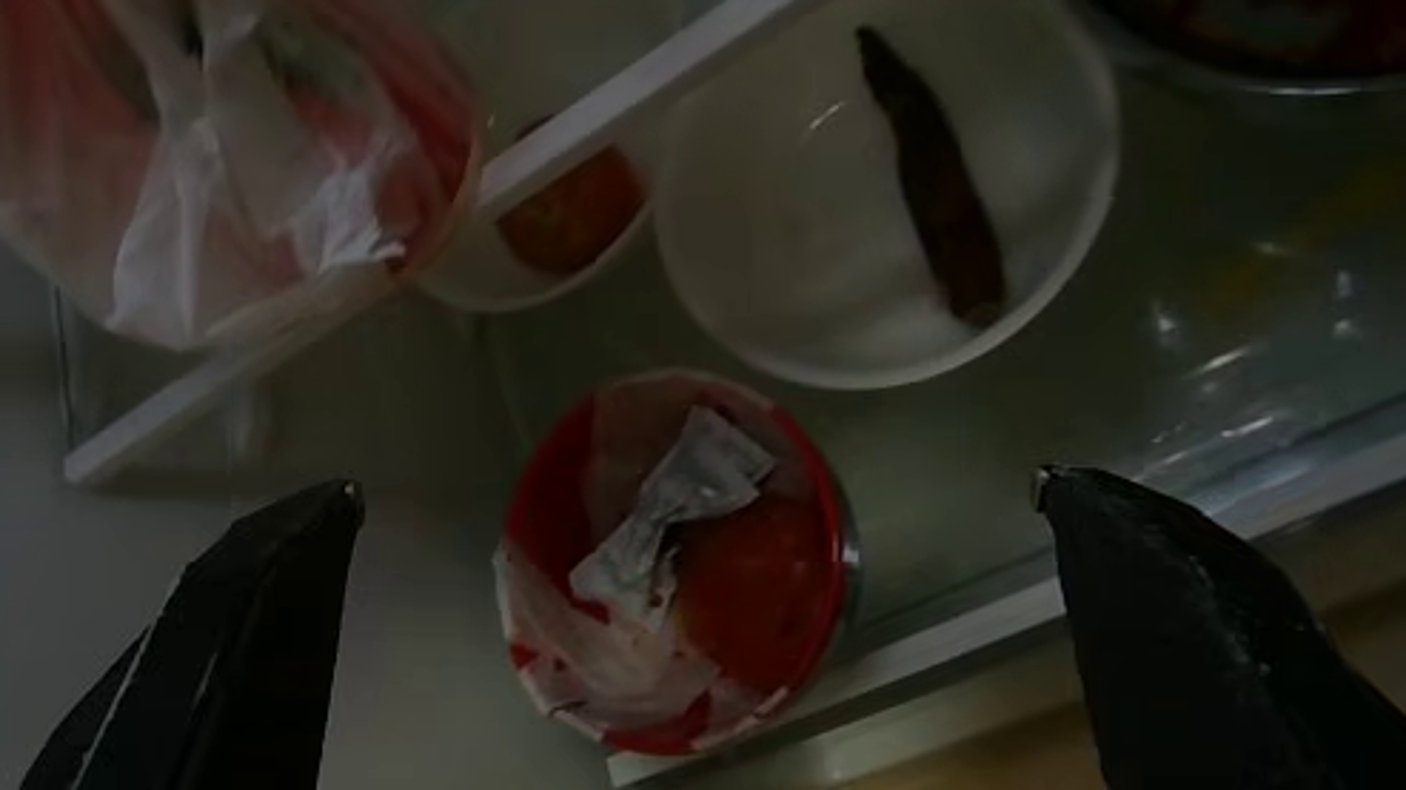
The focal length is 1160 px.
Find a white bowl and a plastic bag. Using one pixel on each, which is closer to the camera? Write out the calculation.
White bowl: pixel (882, 178), depth: about 42.0 cm
Plastic bag: pixel (86, 18), depth: about 20.6 cm
Comparison: 20.6 < 42.0
Closer: plastic bag
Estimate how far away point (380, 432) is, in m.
0.42
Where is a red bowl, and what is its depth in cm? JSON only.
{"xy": [683, 557], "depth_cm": 40.7}
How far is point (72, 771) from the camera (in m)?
0.07
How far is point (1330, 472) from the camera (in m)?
0.33
